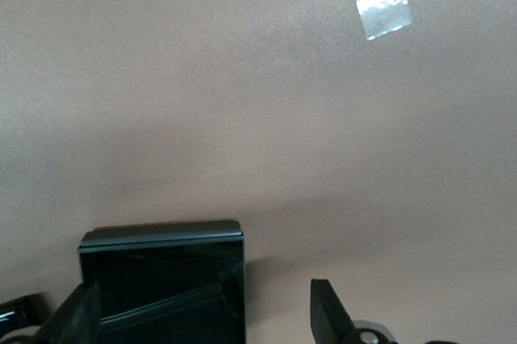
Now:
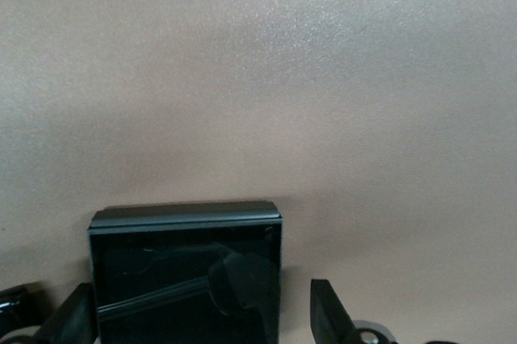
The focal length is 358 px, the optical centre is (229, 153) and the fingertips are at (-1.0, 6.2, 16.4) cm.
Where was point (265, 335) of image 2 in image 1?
[234, 337]
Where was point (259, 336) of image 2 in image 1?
[229, 338]
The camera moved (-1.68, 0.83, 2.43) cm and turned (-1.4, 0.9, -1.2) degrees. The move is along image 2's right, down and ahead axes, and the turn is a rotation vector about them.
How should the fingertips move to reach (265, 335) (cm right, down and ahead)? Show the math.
Match in image 1: (234, 337)
Lens distortion: small
Without the rotation = (234, 337) rotated by (1.4, -0.9, 1.2) degrees = (225, 326)
Shift in x = 225 − 265 = -40 px
Pixels from centre = 225 − 229 = -4 px
Depth = (focal length × move right − pixels from centre × move ahead) / shift = (358 × (-1.68) − (-4) × 2.43) / (-40) = (-601.44 − (-9.72)) / (-40) = -591.72 / (-40) = 14.8 cm
Right of the camera = (x − centre x) × depth / focal length = (265 − 229) × 14.8 / 358 = 1.5 cm
Down from the camera = (y − centre y) × depth / focal length = (335 − 153) × 14.8 / 358 = 7.5 cm
Offset = (right, down, depth) − fingertips = (1.5, 7.5, 14.8) − (-1.0, 6.2, 16.4) = (2.5, 1.3, -1.6) cm
Is that point where the fingertips would close? maybe
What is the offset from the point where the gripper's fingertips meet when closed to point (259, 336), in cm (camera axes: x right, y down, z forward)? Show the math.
Match in image 1: (229, 338)
Lens distortion: small
Without the rotation = (229, 338) rotated by (1.4, -0.9, 1.2) degrees = (220, 327)
Shift in x = 220 − 259 = -39 px
Pixels from centre = 220 − 229 = -9 px
Depth = (focal length × move right − pixels from centre × move ahead) / shift = (358 × (-1.68) − (-9) × 2.43) / (-39) = (-601.44 − (-21.87)) / (-39) = -579.57 / (-39) = 14.9 cm
Right of the camera = (x − centre x) × depth / focal length = (259 − 229) × 14.9 / 358 = 1.2 cm
Down from the camera = (y − centre y) × depth / focal length = (336 − 153) × 14.9 / 358 = 7.6 cm
Offset = (right, down, depth) − fingertips = (1.2, 7.6, 14.9) − (-1.0, 6.2, 16.4) = (2.2, 1.4, -1.5) cm
Is that point where the fingertips would close? maybe
